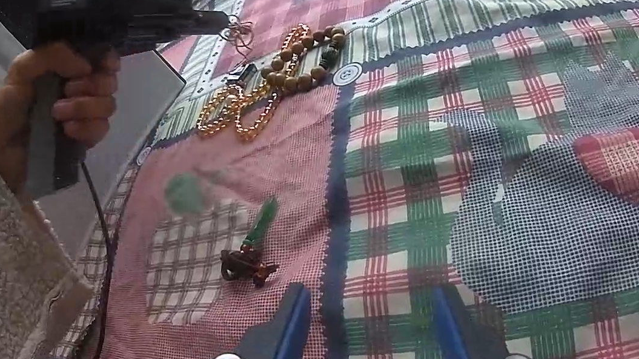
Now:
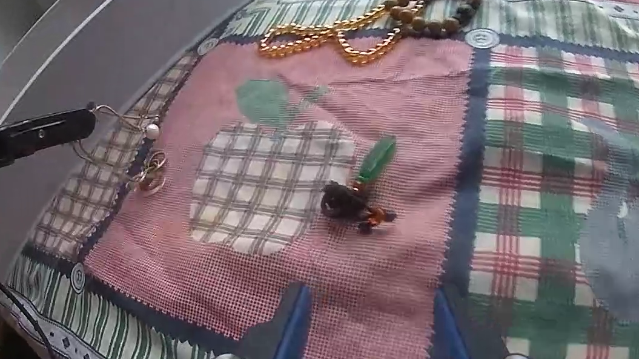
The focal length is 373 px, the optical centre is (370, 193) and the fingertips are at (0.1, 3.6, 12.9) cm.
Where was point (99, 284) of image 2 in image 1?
out of view
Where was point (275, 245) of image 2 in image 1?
[199, 313]
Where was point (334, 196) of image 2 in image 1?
[227, 262]
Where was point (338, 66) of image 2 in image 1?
[235, 145]
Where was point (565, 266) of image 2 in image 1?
[436, 271]
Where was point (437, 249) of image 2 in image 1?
[314, 286]
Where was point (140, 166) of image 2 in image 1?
[110, 273]
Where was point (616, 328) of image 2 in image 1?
[508, 321]
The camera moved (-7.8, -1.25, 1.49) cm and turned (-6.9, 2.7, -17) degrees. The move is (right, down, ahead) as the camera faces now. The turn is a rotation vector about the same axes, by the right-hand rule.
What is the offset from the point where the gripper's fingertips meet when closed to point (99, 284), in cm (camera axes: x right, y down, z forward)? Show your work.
In image 1: out of view, so can't triangulate
Estimated depth ≈ 19.7 cm
Right of the camera ≈ -18.2 cm
Down from the camera ≈ 6.1 cm
Offset = (right, down, depth) - fingertips = (-18.2, 6.1, 19.7) - (0.1, 3.6, 12.9) = (-18.3, 2.5, 6.8) cm
Between the fingers? no
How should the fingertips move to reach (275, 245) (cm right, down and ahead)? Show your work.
In image 1: (199, 313)
Lens distortion: too large to triangulate
Estimated depth ≈ 18.6 cm
Right of the camera = (x - centre x) × depth / focal length = (275 - 370) × 18.6 / 373 = -4.7 cm
Down from the camera = (y - centre y) × depth / focal length = (245 - 193) × 18.6 / 373 = 2.6 cm
Offset = (right, down, depth) - fingertips = (-4.7, 2.6, 18.6) - (0.1, 3.6, 12.9) = (-4.8, -1.0, 5.7) cm
Between the fingers? no
